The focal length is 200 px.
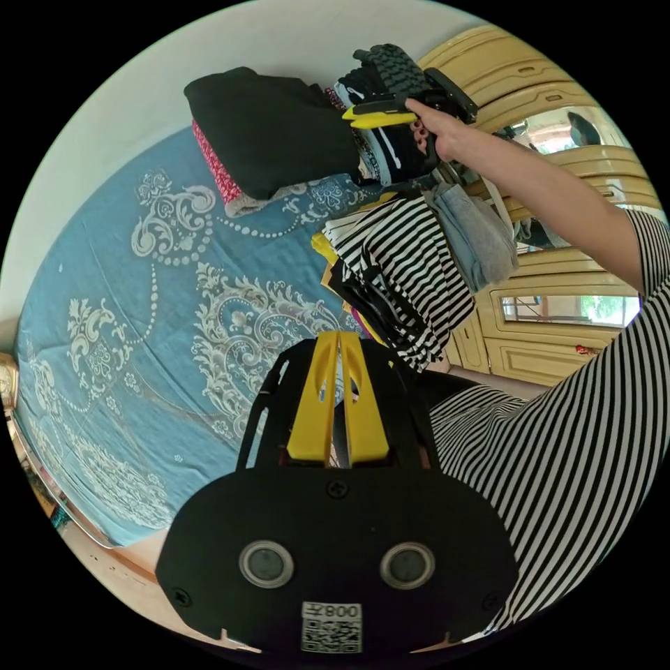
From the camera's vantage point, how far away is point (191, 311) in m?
0.432

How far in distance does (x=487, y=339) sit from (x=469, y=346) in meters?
0.222

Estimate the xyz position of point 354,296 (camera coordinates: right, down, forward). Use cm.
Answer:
(4.3, -10.9, 46.6)

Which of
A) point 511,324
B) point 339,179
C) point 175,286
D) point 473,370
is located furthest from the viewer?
point 473,370

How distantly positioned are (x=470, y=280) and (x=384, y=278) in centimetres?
43.2

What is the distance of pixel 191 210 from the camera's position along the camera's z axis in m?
0.388

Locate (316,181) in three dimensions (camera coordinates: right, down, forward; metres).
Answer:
(-0.067, -0.522, 0.512)

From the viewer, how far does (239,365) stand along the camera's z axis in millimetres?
507

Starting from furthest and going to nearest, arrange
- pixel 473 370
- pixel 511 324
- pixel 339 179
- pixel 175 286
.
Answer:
pixel 473 370
pixel 511 324
pixel 339 179
pixel 175 286

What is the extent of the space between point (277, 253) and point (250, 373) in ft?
1.148

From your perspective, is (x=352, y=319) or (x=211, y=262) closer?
(x=211, y=262)

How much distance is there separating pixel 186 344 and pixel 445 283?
0.733 meters

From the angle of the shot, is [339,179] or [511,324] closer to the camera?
[339,179]

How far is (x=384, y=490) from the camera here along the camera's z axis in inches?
1.81

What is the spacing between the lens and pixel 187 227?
0.393 metres

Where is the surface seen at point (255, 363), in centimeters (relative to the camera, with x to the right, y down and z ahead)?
(-23.3, 6.2, 52.6)

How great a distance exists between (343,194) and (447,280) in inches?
17.24

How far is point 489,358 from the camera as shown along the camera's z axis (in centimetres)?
137.0

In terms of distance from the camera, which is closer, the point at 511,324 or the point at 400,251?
the point at 400,251

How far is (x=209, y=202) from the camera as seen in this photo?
405mm

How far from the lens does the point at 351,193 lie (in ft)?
1.835

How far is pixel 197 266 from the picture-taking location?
0.425 meters

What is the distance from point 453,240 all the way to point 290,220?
552mm
